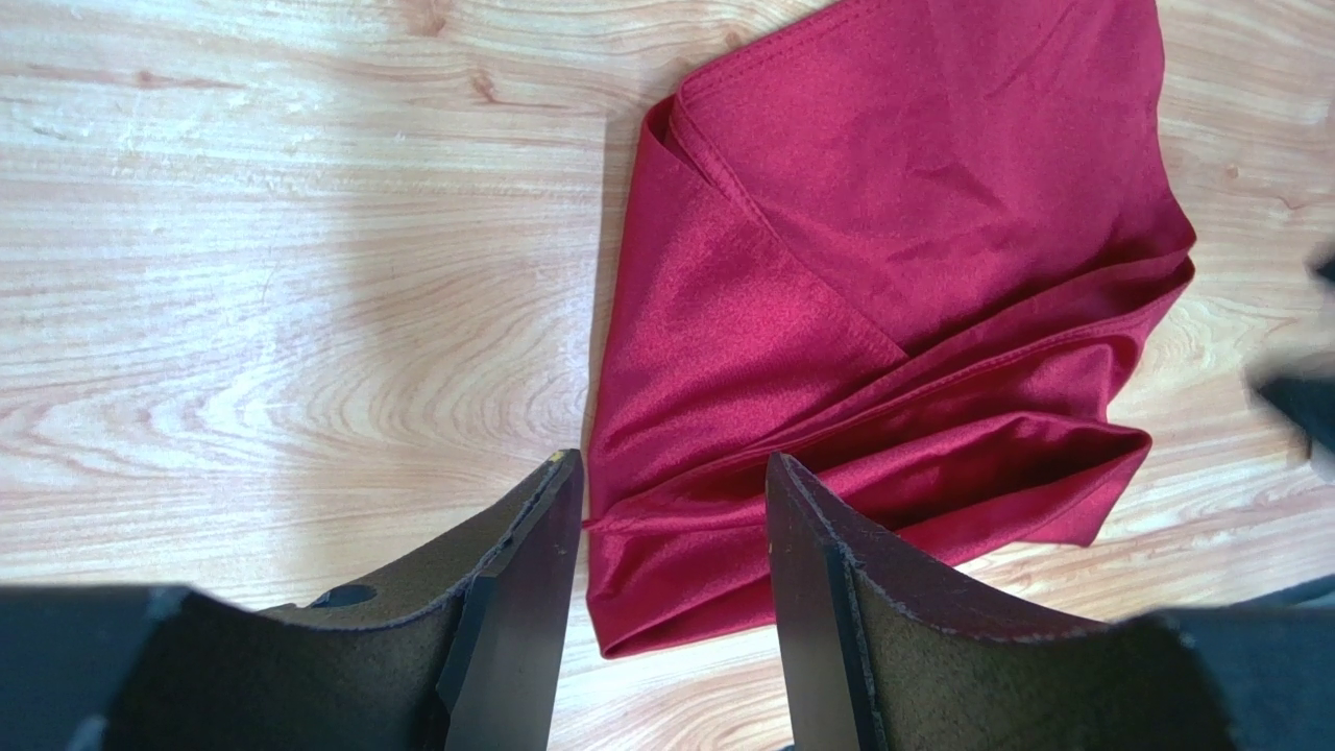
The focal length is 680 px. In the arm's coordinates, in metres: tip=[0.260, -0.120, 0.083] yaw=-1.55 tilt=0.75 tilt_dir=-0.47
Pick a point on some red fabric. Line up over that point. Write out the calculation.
Red fabric: pixel (905, 269)
Spot straight below the gripper: (580, 390)
Error right in the picture ≈ 0.128 m
Error up in the picture ≈ 0.036 m
Picture right, in the arm's axes = (cos(yaw), sin(yaw)) = (cos(-1.55), sin(-1.55)) = (0.021, -1.000)
Picture up, in the arm's axes = (-sin(yaw), cos(yaw)) = (1.000, 0.021)
Move = error right × picture right + error up × picture up = 0.128 × (0.021, -1.000) + 0.036 × (1.000, 0.021) = (0.039, -0.127) m
Goal = tip + move = (0.260, -0.120) + (0.039, -0.127) = (0.299, -0.247) m
Distance to move = √(0.039² + (-0.127)²) = 0.133 m
Lined up already (within 0.02 m)? 0.133 ≥ 0.02, so no
